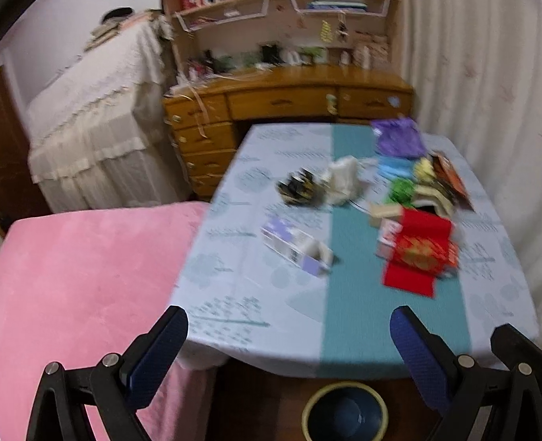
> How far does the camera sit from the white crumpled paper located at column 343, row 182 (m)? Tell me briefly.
Depth: 0.435 m.
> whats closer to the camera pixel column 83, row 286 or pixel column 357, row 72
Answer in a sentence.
Pixel column 83, row 286 sits closer.
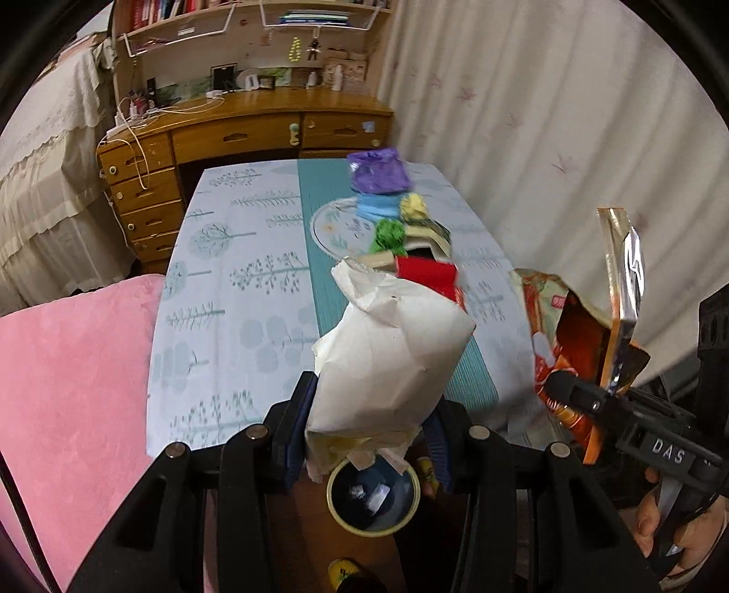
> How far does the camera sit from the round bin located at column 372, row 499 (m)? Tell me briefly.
Depth: 0.770 m.
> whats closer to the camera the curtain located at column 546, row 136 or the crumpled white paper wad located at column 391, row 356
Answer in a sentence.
The crumpled white paper wad sits closer.
